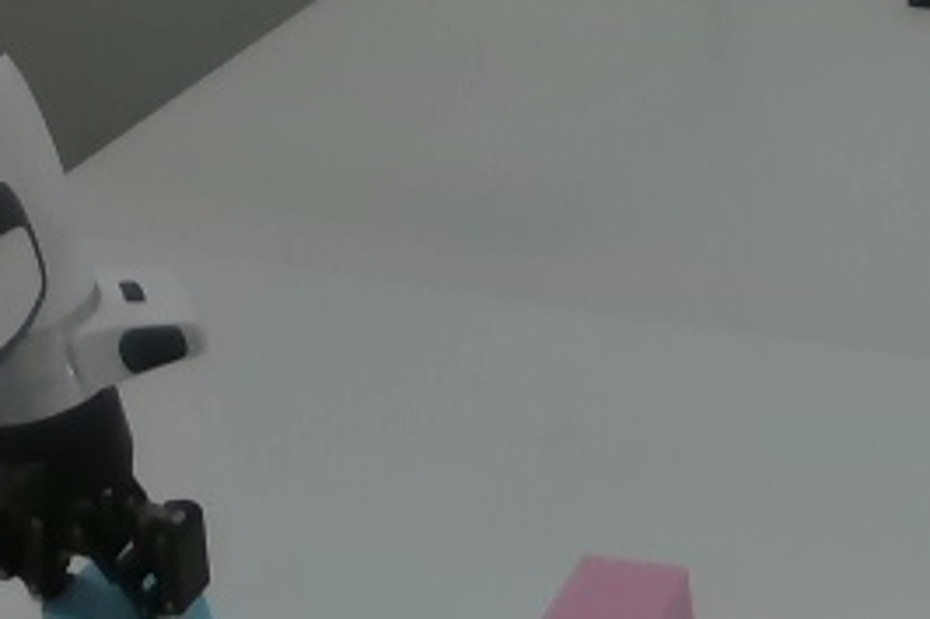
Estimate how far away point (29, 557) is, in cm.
112.5
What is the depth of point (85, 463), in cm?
106.0
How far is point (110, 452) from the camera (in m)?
1.071
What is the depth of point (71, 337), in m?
1.019
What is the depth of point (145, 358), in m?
1.046
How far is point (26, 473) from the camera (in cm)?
105.2
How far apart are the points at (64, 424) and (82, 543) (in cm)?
8.0
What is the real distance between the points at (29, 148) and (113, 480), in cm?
18.6
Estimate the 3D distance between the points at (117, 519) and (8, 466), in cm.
6.2
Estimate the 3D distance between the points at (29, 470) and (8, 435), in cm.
2.1
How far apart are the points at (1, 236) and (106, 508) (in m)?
0.196
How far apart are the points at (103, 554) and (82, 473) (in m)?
0.055
